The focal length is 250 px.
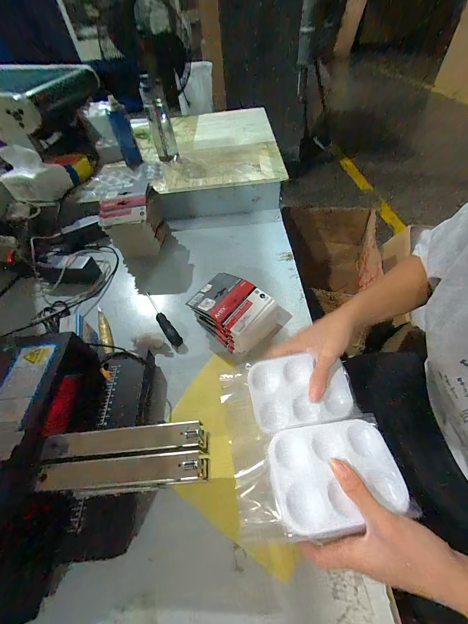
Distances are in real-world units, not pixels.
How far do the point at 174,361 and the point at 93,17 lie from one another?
218.2cm

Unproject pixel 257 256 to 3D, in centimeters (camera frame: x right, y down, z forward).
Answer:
(5.9, -14.3, 63.1)

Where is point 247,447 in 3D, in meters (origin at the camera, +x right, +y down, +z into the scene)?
(0.019, 0.202, 0.366)

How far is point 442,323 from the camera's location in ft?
0.930

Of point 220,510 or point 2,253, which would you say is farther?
point 2,253

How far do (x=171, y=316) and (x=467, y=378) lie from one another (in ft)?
1.506

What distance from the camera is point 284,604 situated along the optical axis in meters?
0.264

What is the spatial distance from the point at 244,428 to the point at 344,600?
0.664ft

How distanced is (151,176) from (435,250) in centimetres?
77.5

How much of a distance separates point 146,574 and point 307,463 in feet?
0.814

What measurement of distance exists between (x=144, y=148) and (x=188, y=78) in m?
1.170

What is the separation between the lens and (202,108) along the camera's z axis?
7.103ft

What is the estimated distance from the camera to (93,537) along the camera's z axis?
31.6 cm

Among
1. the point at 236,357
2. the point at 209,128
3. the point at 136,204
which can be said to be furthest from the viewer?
the point at 209,128

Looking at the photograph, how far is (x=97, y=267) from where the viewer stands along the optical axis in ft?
2.070

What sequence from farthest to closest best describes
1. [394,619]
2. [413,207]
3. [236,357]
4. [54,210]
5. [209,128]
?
[209,128]
[413,207]
[54,210]
[236,357]
[394,619]

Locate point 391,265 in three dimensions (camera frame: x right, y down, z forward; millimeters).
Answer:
(569, -168, 890)

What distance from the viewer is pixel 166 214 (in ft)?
2.347

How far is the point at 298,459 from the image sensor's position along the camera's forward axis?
0.828 feet

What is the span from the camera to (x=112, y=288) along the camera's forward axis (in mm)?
587

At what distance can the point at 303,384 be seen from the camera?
0.309m

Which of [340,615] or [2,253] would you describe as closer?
[340,615]

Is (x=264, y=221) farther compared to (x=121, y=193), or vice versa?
(x=264, y=221)
